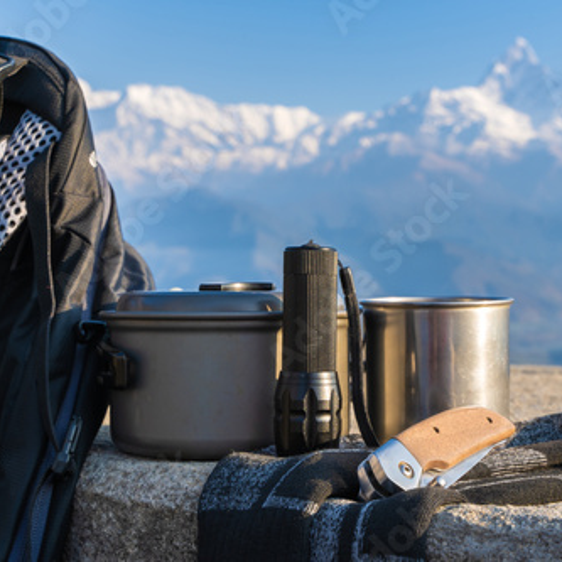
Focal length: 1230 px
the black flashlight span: 10.9 cm
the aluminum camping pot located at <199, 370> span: 13.4 cm
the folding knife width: 3.4 cm
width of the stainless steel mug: 8.2 cm
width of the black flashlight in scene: 2.7 cm
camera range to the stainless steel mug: 67.1 cm
